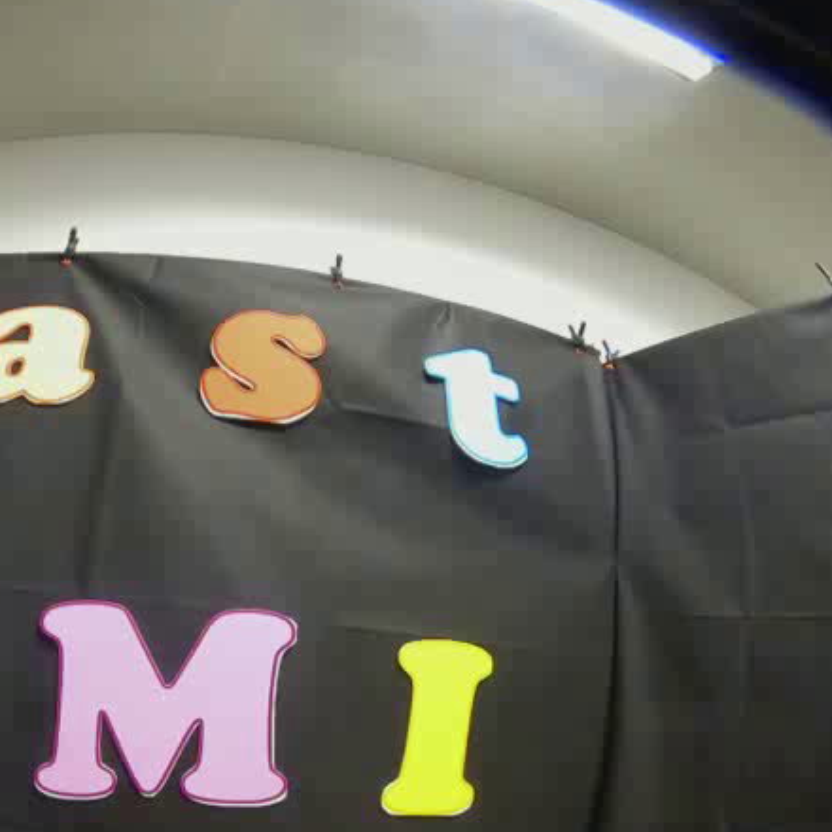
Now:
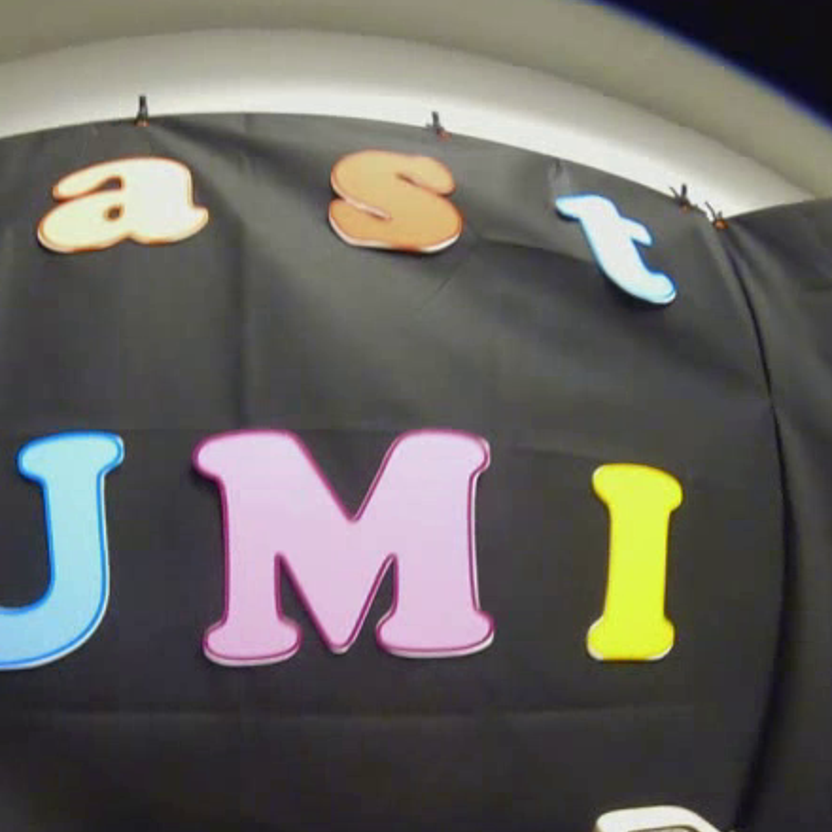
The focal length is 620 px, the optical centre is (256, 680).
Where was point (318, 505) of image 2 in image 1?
[139, 672]
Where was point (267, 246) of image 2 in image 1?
[139, 414]
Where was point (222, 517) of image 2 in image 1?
[58, 674]
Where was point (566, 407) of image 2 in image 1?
[383, 584]
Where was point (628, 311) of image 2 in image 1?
[471, 478]
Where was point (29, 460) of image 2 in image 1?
out of view
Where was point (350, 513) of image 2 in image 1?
[166, 681]
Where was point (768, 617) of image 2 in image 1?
[586, 772]
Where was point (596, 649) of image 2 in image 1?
[390, 806]
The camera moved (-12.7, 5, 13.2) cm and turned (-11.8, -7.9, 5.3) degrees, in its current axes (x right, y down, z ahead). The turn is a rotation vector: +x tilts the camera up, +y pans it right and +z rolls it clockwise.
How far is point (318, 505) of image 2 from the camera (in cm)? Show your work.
Same point in image 1: (139, 672)
Lens distortion: too large to triangulate
Estimated depth ≈ 69.9 cm
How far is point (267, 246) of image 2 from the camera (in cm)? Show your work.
Same point in image 1: (139, 414)
Lens distortion: too large to triangulate
Estimated depth ≈ 60.1 cm
